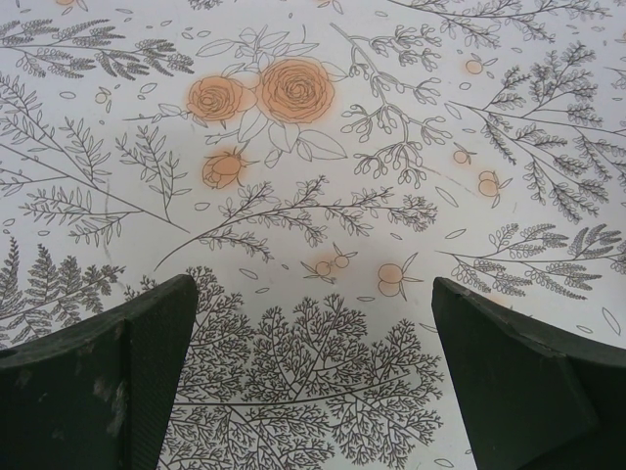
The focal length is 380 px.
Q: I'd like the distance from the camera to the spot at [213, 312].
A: around 16.7 cm
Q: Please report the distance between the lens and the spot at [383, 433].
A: around 15.7 cm
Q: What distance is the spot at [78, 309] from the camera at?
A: around 16.5 cm
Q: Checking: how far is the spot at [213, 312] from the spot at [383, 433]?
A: around 8.7 cm
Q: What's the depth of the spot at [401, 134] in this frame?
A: around 19.2 cm
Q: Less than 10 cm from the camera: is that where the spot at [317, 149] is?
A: no
